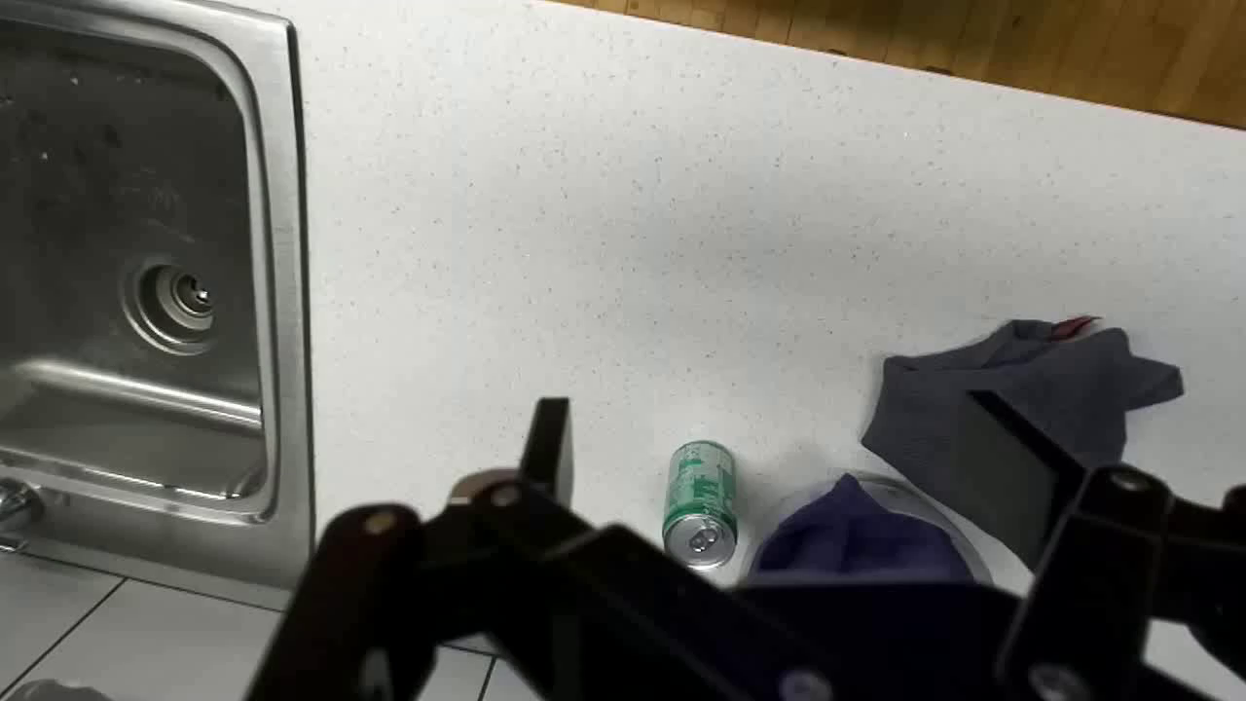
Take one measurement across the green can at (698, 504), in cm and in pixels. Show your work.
True size ≈ 5.1 cm
Edge pixels: (666, 504), (733, 504)
Size in pixels = 733 − 666 = 67 px
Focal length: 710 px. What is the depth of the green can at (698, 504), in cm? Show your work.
Depth = focal length × true size ÷ size in pixels = 710 × 5.1 ÷ 67 = 54.0 cm
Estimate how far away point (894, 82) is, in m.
0.479
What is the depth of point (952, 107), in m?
0.480
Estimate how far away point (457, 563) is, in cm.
11.3
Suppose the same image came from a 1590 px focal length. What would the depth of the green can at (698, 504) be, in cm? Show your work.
Depth = focal length × true size ÷ size in pixels = 1590 × 5.1 ÷ 67 = 121.0 cm
